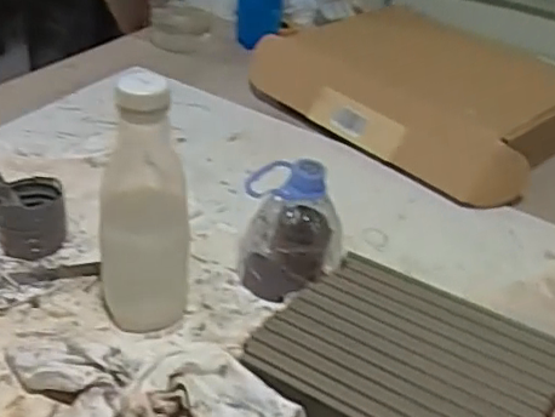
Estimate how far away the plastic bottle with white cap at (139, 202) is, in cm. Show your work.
Edges: (144, 70), (144, 331)
Physical size ≈ 21.4 cm
Size in pixels = 331 - 70 = 261 px
Focal length ≈ 690 px
Distance = focal length × physical size / size in pixels = 690 × 21.4 / 261 = 56.6 cm
